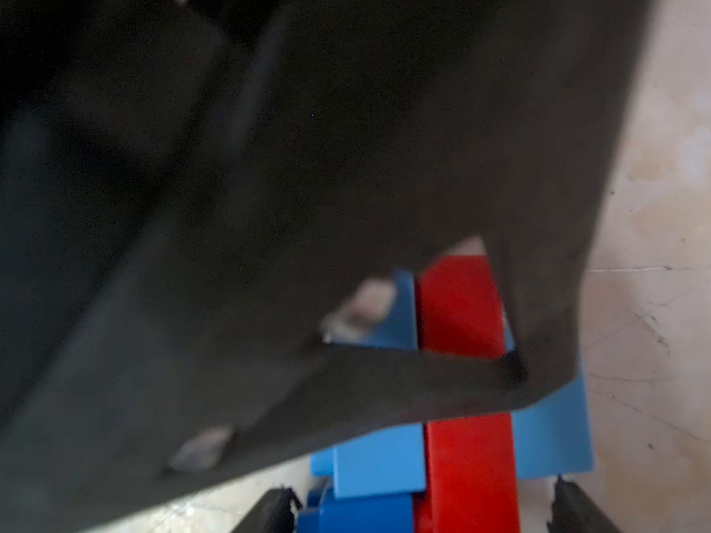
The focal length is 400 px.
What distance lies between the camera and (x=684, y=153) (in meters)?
0.133

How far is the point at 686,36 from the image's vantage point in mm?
145

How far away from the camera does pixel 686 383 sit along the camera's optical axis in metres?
0.115

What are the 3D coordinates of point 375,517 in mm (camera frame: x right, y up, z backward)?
(5, -51, -85)

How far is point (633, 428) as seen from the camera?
0.112m

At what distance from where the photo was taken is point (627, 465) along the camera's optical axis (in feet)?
0.360

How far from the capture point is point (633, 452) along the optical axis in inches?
4.36

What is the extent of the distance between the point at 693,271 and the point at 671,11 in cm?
10.0

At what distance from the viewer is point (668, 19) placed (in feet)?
0.481

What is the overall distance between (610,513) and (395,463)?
3.06 inches

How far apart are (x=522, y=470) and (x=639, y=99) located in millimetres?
134

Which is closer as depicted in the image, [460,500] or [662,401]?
[460,500]

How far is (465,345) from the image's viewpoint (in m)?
0.088

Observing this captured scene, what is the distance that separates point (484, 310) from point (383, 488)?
0.043 m

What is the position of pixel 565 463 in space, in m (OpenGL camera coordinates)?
(0.049, -0.042, -0.084)

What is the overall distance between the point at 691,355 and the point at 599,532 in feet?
0.277

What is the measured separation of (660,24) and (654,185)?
0.210 ft

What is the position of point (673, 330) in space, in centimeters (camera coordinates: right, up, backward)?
(10.7, -2.0, -11.9)

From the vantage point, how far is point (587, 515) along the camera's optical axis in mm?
73
